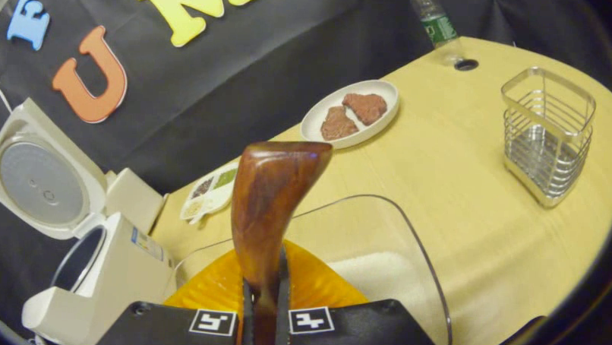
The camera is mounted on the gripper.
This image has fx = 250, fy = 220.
Between the table near (460,189) and the wooden spoon near (269,204), the one closer to the camera is the wooden spoon.
Measured in 3D, the distance from the surface at (272,270) to the wooden spoon near (269,204) is 1.6 inches.
The Euclidean distance from the surface at (188,101) to the table near (460,189) measures 26.7 inches.
The surface at (88,270) and the surface at (317,14) are 30.1 inches apart.
Between the surface at (137,212) and the surface at (300,173), the greater distance from the camera belongs to the surface at (137,212).
In the real scene, the surface at (300,173) and the surface at (137,212) are separated by 24.3 inches, point to point.
The surface at (272,270) appears at a camera distance of 4.0 inches.
